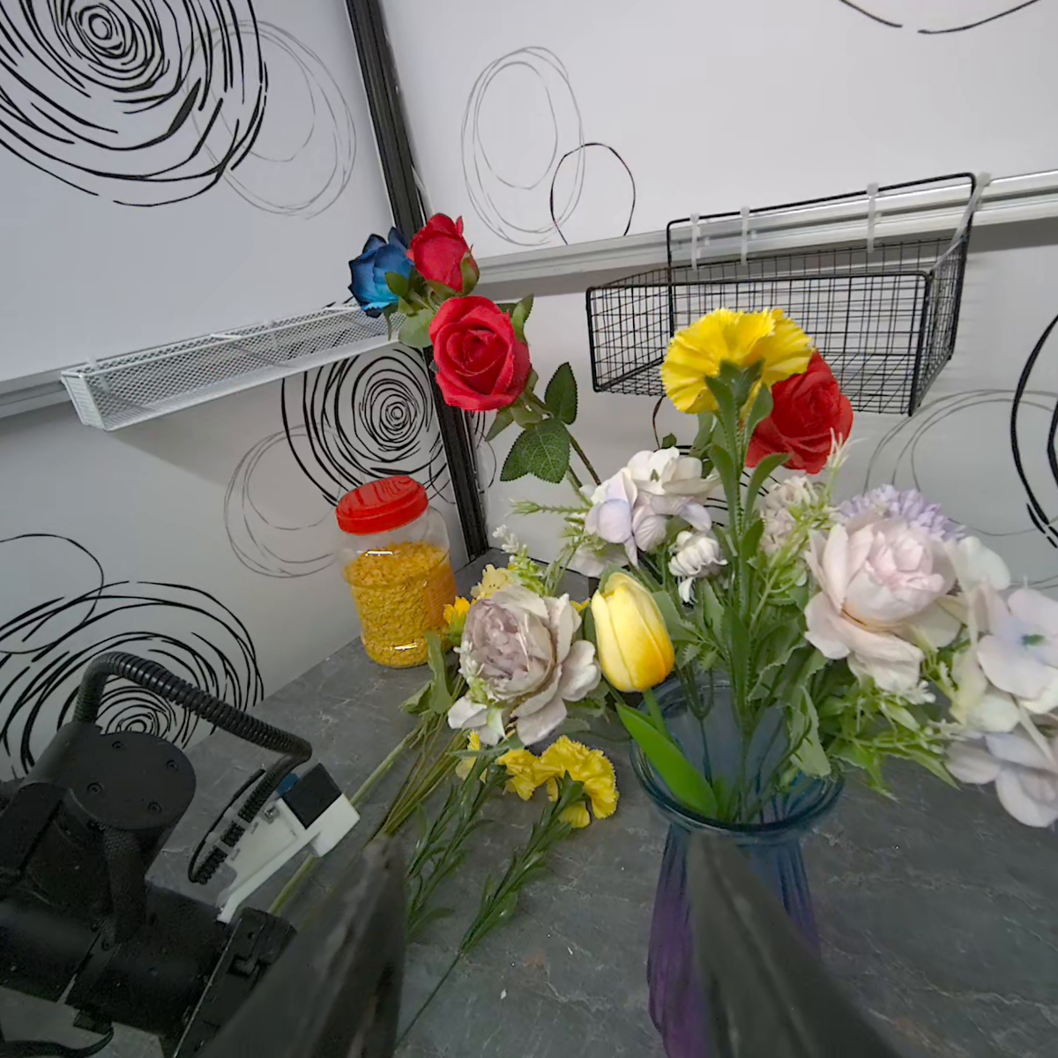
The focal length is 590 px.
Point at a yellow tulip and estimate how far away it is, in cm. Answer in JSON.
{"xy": [631, 637], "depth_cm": 24.3}
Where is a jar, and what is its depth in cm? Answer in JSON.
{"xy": [397, 560], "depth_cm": 70.8}
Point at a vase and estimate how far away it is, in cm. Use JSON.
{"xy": [743, 762], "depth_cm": 27.8}
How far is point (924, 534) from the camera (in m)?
0.232
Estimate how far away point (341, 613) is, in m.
0.887
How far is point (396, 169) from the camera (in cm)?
82.7
